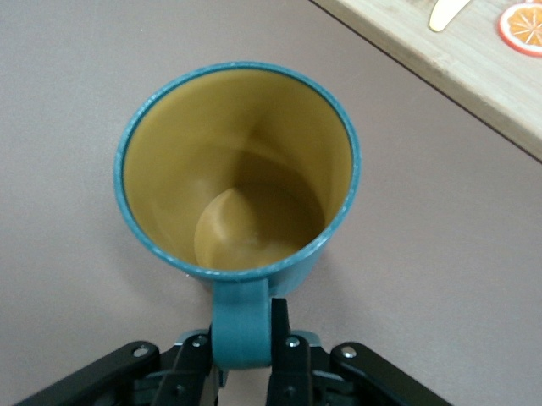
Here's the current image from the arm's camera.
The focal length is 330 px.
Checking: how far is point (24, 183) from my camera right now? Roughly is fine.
Somewhere near 8 in.

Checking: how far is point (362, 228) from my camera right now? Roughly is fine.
Somewhere near 8 in.

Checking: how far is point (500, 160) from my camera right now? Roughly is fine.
Somewhere near 10 in.

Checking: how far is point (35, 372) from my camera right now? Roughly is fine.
Somewhere near 6 in.

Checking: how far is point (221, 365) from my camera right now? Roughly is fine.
Somewhere near 4 in.

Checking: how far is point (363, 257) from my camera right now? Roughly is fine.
Somewhere near 8 in.

